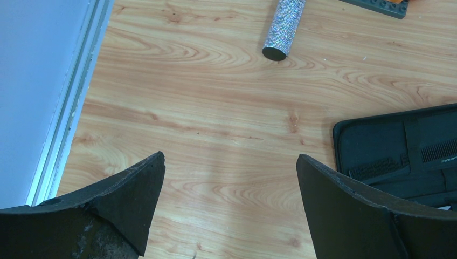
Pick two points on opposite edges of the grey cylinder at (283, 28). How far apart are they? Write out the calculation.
True size ~ 3.8 cm
Endpoints: (271, 24), (295, 32)
Apparent size = sqrt((295 - 271)**2 + (32 - 24)**2) = 25 px
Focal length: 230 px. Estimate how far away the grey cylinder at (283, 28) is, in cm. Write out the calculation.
Distance = focal length * true size / apparent size = 230 * 3.8 / 25 = 35.0 cm
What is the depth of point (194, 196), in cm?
33.1
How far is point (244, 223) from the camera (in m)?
0.324
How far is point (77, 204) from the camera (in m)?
0.069
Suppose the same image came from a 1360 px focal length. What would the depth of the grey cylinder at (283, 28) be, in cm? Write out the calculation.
Distance = focal length * true size / apparent size = 1360 * 3.8 / 25 = 206.7 cm
